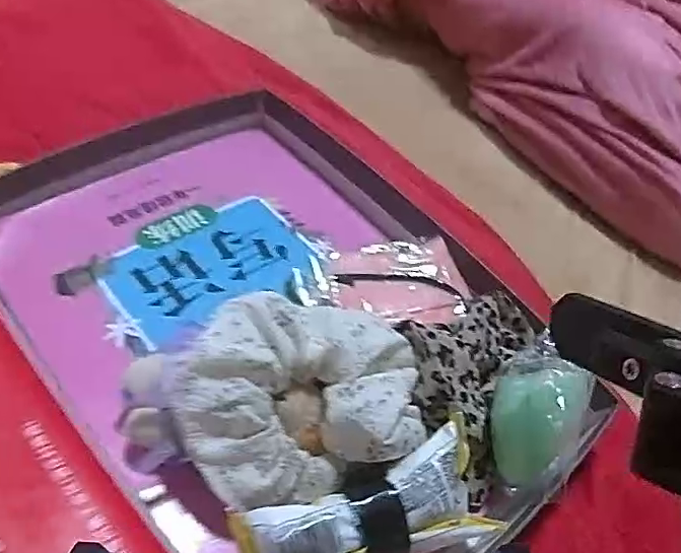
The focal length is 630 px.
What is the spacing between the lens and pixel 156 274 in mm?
325

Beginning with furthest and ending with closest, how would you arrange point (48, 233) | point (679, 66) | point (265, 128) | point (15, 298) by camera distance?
point (679, 66) → point (265, 128) → point (48, 233) → point (15, 298)

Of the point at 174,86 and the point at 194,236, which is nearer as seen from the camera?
the point at 194,236

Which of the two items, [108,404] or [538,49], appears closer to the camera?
[108,404]

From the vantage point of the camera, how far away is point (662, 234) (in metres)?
0.46

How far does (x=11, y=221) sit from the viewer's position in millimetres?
319

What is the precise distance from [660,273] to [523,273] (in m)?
0.17

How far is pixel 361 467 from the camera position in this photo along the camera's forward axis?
0.795ft

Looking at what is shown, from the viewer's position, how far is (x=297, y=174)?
1.334 ft

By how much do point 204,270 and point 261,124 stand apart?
0.14 meters

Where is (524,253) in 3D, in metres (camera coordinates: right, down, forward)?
(0.127, -0.019, 0.424)

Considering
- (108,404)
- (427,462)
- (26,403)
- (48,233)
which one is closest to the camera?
(26,403)

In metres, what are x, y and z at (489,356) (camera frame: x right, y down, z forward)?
(0.072, 0.037, 0.297)

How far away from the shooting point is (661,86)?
45.0 centimetres

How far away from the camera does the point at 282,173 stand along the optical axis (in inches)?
15.88

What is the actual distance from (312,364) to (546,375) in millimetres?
107

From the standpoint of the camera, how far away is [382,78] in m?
0.56

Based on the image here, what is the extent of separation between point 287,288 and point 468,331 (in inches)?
3.92

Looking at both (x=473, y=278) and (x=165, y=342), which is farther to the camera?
(x=473, y=278)

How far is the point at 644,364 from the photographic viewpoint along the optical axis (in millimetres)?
130

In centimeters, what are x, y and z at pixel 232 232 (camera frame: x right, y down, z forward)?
(-6.1, -2.6, 35.8)

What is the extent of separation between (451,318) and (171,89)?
28.0 centimetres

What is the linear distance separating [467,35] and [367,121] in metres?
0.14
